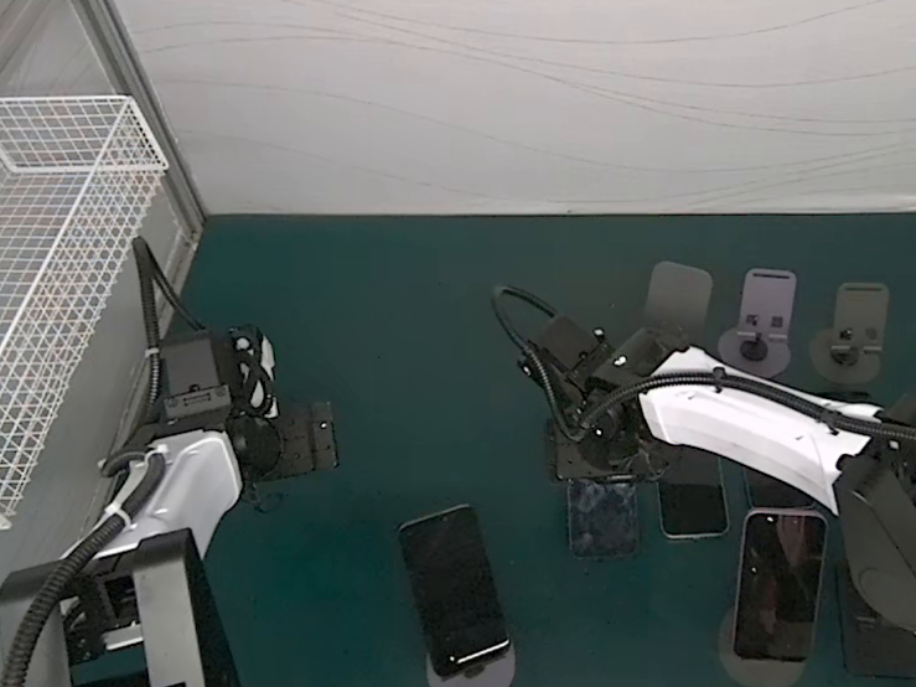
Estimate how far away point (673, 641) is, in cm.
87.2
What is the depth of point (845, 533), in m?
0.56
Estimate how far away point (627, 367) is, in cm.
71.5
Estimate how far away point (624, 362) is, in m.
0.72
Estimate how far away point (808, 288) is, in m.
1.02
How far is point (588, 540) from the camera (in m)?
0.92
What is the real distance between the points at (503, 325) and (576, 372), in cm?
8.0
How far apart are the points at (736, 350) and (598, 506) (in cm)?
28.6
